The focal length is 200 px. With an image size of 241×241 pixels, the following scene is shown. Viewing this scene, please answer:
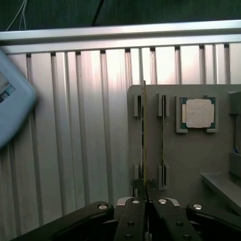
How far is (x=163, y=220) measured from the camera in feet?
0.279

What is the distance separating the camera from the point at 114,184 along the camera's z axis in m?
0.327

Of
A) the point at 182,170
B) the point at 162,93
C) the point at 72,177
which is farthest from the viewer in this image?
the point at 72,177

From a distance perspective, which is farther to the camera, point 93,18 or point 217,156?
point 93,18

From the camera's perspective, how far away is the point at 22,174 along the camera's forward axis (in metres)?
0.336

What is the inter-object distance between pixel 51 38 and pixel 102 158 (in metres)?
0.210

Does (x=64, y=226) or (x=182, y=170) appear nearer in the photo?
(x=64, y=226)

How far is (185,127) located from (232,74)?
11.9 centimetres

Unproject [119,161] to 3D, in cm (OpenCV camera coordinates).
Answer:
(-0.2, 6.7, 32.5)

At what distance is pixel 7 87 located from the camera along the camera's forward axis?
0.986 ft

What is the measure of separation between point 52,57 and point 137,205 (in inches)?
11.74

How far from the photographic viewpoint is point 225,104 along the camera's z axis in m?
0.305

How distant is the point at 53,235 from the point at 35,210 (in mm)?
302

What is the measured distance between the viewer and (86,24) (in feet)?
3.812

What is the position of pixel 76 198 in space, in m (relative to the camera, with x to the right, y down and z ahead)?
(-0.072, 0.129, 0.333)

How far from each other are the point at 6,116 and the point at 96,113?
129mm

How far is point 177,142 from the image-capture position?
0.311 m

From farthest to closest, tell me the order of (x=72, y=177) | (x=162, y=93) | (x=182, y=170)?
(x=72, y=177), (x=182, y=170), (x=162, y=93)

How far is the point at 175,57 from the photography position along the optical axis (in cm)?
32.1

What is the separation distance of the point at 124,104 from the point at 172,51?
11.6 cm

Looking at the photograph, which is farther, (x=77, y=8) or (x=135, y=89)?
(x=77, y=8)

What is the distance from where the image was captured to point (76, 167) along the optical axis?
331mm

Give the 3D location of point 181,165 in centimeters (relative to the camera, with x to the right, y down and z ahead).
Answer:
(9.8, 7.1, 31.2)
